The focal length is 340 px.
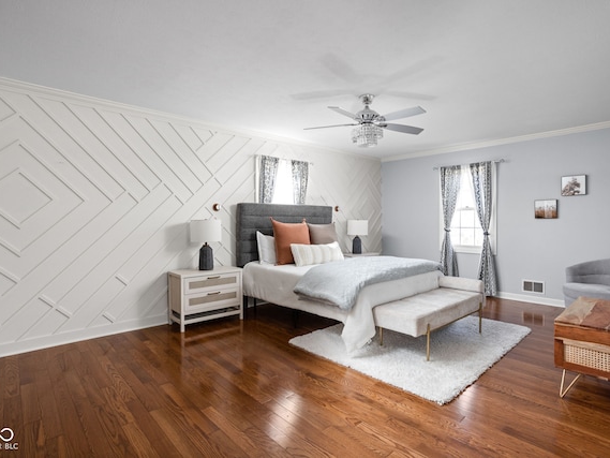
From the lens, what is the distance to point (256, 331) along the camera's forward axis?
3.90 meters

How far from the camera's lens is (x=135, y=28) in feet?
7.58

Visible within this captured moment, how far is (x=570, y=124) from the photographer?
14.8ft

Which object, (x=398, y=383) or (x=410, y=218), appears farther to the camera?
(x=410, y=218)

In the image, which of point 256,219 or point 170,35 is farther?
point 256,219

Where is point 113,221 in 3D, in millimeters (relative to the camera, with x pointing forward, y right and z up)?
(3802, -2102, 83)

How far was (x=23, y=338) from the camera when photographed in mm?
3300

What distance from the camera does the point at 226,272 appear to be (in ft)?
13.8

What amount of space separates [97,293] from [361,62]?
3.49 metres

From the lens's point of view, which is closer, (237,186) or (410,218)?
(237,186)

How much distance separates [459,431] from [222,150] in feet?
13.2

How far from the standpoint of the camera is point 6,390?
2.56 m

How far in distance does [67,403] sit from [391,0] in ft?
10.9

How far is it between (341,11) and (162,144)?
9.34 ft

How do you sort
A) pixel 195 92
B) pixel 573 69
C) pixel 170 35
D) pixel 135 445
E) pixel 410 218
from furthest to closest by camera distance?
pixel 410 218, pixel 195 92, pixel 573 69, pixel 170 35, pixel 135 445

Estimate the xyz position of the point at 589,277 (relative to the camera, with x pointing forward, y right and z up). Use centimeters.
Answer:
(441, 372, -63)

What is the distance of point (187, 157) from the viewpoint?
14.2 ft

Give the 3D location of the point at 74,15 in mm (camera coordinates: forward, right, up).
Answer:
(2173, -1439, 1334)

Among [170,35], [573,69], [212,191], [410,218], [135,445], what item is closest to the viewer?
[135,445]

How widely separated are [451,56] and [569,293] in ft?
10.7

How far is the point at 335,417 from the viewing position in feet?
7.19

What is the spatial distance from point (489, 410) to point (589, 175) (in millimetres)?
4023

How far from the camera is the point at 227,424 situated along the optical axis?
7.00ft
